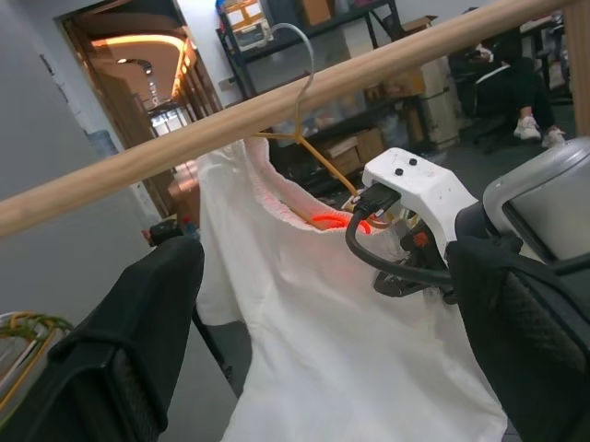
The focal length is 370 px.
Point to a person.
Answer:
(512, 74)

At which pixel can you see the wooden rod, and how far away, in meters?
[185, 138], 0.298 meters

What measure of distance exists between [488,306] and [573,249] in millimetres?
143

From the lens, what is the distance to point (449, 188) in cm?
23.3

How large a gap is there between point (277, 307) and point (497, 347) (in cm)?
32.7

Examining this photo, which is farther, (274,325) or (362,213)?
(274,325)

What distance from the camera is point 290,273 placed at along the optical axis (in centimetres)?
38.7

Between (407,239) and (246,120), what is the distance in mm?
162

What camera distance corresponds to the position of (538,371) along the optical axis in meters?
0.066

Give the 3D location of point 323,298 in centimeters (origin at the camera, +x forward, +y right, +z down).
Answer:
(37.3, 3.0, 7.8)

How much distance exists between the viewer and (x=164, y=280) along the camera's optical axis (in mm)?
77

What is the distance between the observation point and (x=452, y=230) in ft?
0.726

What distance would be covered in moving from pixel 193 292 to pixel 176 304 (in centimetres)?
1.3

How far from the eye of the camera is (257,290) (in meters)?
0.397

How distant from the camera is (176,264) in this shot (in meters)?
0.084

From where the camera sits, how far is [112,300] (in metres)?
0.069

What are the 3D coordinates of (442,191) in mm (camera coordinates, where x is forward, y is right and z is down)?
(231, 95, -20)

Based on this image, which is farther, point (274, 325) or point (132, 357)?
point (274, 325)

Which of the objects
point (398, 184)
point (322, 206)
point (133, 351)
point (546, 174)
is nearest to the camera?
point (133, 351)
